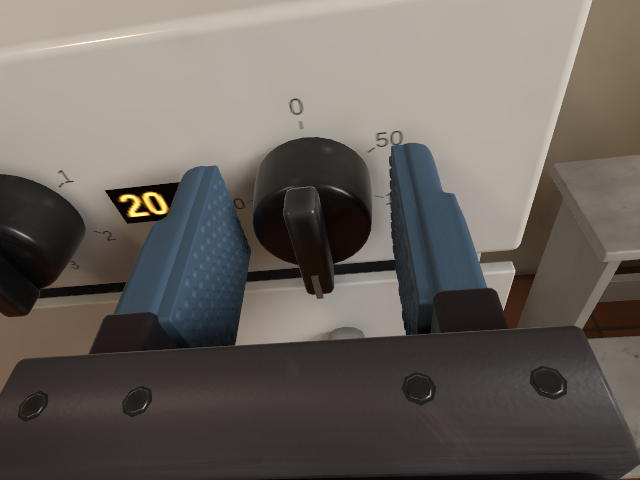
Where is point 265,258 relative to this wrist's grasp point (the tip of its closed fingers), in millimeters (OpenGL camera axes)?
(-19, -19, -37)

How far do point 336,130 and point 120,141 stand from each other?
0.066m

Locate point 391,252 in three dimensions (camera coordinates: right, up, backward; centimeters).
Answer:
(2.8, -0.5, -16.4)

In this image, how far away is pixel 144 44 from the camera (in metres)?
0.108

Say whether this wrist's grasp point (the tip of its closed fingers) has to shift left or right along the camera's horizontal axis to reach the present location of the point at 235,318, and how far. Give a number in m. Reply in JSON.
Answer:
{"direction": "left", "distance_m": 0.022}

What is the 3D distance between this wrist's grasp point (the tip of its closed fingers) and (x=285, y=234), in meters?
0.013

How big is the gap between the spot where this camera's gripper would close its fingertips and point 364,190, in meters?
0.018

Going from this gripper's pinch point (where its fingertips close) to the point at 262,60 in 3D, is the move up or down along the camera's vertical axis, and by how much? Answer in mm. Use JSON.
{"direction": "up", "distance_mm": 36}

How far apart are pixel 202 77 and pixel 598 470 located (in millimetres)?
116

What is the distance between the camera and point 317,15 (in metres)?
0.102

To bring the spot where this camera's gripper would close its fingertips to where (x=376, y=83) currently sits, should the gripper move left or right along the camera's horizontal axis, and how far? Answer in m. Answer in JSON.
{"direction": "right", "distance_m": 0.018}

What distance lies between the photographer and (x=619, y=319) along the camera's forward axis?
0.993m

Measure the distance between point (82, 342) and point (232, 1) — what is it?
0.580 ft

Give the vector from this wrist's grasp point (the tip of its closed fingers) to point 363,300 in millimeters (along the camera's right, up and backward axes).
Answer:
(21, -37, -47)

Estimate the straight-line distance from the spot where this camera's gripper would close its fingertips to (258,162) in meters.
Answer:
0.022

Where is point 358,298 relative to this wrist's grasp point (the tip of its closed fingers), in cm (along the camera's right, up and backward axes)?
(1.9, -3.6, -4.6)

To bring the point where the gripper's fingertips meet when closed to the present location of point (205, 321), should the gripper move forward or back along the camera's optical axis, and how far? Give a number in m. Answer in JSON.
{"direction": "back", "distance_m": 0.029}

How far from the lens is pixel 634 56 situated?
696 mm

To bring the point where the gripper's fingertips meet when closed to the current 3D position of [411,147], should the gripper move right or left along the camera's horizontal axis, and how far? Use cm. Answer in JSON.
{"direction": "right", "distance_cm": 2.6}

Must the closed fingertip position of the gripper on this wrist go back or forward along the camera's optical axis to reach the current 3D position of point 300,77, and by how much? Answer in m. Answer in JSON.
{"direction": "back", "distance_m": 0.018}
